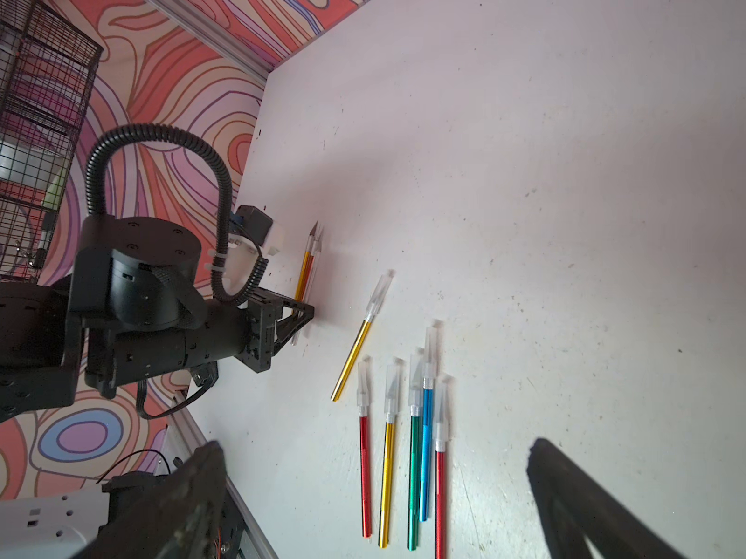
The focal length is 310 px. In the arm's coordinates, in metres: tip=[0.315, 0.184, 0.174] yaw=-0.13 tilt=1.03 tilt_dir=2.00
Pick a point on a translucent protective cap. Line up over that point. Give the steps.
Translucent protective cap: pixel (386, 278)
Where the gripper would land: (541, 429)
Error right in the image ≈ -0.134 m
Error up in the image ≈ 0.133 m
Image right, in the arm's axes = (cos(yaw), sin(yaw)) = (cos(-0.13), sin(-0.13)) = (0.992, -0.130)
Image up, in the arm's axes = (-sin(yaw), cos(yaw)) = (0.130, 0.992)
Move = error right × image right + error up × image up = -0.134 × (0.992, -0.130) + 0.133 × (0.130, 0.992) = (-0.116, 0.149) m
Target = tip + move = (0.315, 0.184) + (-0.116, 0.149) = (0.199, 0.333) m
Distance to move = √((-0.116)² + 0.149²) = 0.189 m
Already lined up (within 0.02 m)? 0.189 ≥ 0.02, so no
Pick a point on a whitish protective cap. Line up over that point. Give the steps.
Whitish protective cap: pixel (364, 364)
Where the gripper would land: (541, 429)
Error right in the image ≈ -0.168 m
Error up in the image ≈ 0.051 m
Image right, in the arm's axes = (cos(yaw), sin(yaw)) = (cos(-0.13), sin(-0.13)) = (0.992, -0.130)
Image up, in the arm's axes = (-sin(yaw), cos(yaw)) = (0.130, 0.992)
Move = error right × image right + error up × image up = -0.168 × (0.992, -0.130) + 0.051 × (0.130, 0.992) = (-0.160, 0.072) m
Target = tip + move = (0.315, 0.184) + (-0.160, 0.072) = (0.155, 0.256) m
Distance to move = √((-0.160)² + 0.072²) = 0.175 m
Already lined up (within 0.02 m)? 0.175 ≥ 0.02, so no
